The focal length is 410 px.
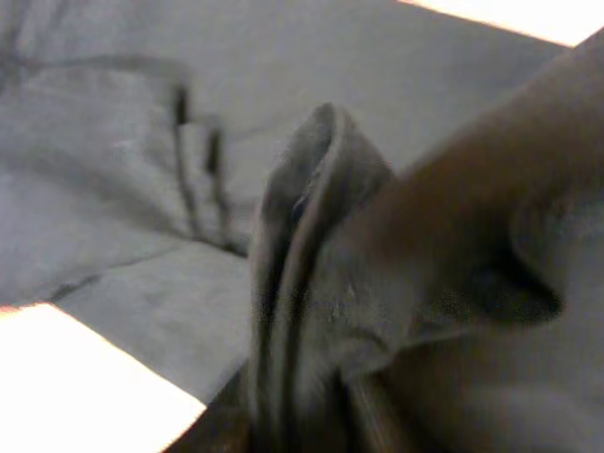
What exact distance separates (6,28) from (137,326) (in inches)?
7.23

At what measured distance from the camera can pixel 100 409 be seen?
0.808 ft

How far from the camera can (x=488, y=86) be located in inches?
6.73

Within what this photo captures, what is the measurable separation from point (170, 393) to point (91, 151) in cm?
13.6

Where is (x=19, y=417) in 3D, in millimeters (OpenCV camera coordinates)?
(-186, 126, 269)

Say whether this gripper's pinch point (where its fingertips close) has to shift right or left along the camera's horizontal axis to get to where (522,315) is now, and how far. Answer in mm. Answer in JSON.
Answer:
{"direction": "right", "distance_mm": 82}

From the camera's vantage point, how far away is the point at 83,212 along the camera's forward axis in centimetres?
19.7

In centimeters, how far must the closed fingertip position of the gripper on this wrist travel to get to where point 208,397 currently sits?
14.3

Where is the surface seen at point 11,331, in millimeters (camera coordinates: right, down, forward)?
(-193, 70, 272)

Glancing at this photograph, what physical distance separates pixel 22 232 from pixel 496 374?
0.225 m

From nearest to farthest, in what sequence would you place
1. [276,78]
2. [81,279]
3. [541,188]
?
1. [541,188]
2. [276,78]
3. [81,279]

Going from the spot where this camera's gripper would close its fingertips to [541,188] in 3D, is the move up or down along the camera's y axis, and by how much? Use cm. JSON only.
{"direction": "up", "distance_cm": 4.8}

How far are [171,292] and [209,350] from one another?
34 millimetres

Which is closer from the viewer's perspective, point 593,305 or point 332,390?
point 332,390

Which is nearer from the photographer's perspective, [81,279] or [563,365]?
[563,365]

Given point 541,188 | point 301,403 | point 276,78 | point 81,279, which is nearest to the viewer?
point 301,403

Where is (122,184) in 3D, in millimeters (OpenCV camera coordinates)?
(-87, -20, 198)

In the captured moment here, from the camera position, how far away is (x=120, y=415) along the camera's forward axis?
0.241 metres

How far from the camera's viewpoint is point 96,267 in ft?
0.669

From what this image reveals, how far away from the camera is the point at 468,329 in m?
0.152

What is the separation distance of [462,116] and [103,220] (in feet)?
0.561

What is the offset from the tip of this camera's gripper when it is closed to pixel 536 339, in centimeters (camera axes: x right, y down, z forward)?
(8.8, 0.8, 5.8)

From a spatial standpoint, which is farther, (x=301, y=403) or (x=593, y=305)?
(x=593, y=305)

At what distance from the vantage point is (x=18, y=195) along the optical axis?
0.201m

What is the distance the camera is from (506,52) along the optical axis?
170 mm

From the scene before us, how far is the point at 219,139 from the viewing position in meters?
0.203

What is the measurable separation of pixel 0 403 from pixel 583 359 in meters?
0.340
